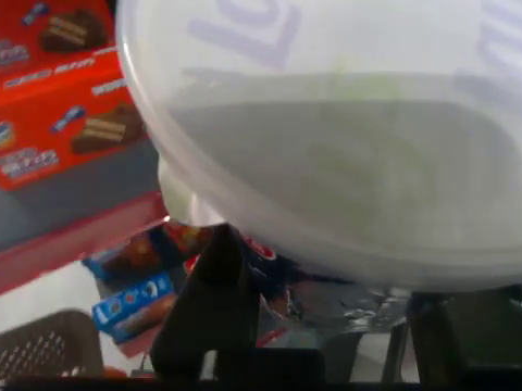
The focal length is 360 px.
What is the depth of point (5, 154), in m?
0.350
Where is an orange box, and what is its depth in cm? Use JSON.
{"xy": [42, 120], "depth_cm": 34.6}
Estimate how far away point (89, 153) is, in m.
0.393
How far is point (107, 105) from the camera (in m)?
0.368
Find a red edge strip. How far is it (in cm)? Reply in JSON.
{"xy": [11, 267], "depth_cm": 34.1}
